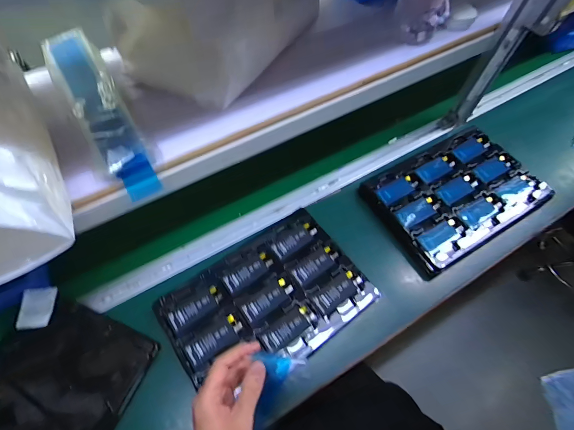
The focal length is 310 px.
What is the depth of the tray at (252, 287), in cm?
55.3
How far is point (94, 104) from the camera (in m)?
0.449
